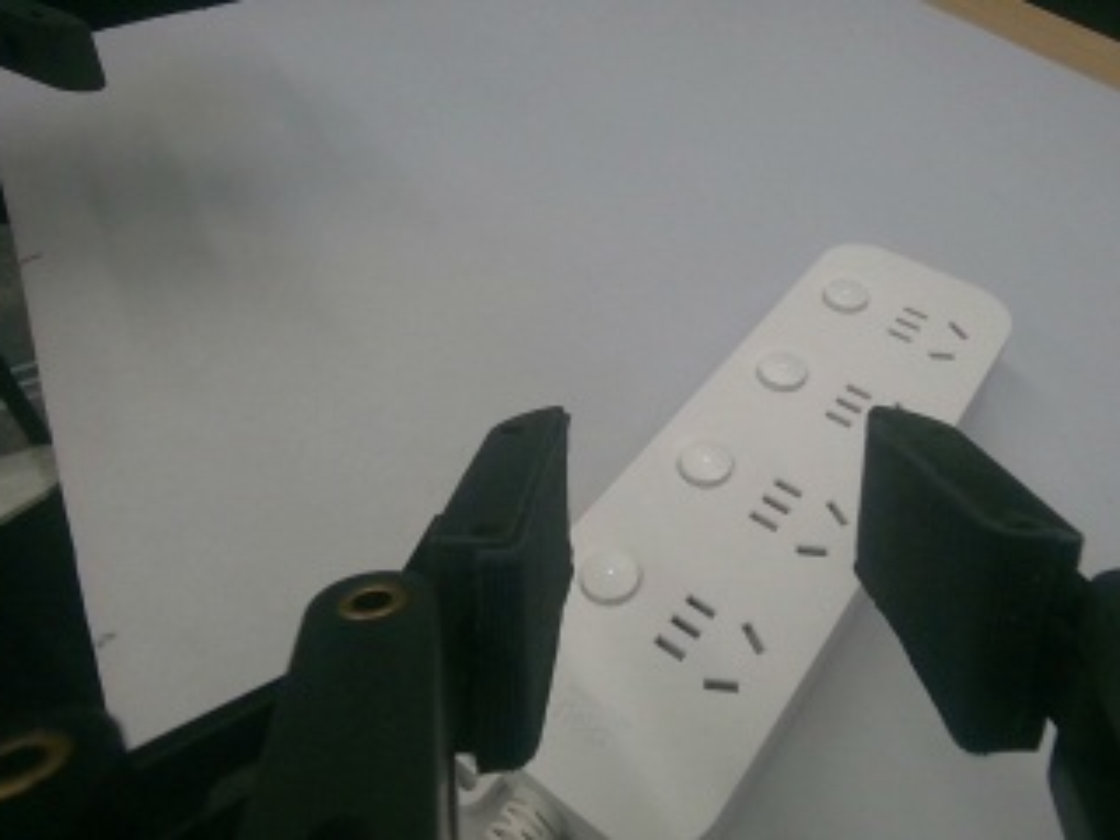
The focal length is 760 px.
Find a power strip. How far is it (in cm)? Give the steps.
Location: (712, 540)
Endpoints: (626, 474), (850, 605)
Apparent span = sqrt((850 - 626)^2 + (605 - 474)^2) = 259 px
True span: about 6.6 cm
Depth = focal length * true span / apparent span = 760 * 6.6 / 259 = 19.4 cm
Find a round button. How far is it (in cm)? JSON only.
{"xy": [610, 575], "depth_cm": 18.4}
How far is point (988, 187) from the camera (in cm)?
34.8
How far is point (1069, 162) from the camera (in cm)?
36.1
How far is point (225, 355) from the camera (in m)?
0.280
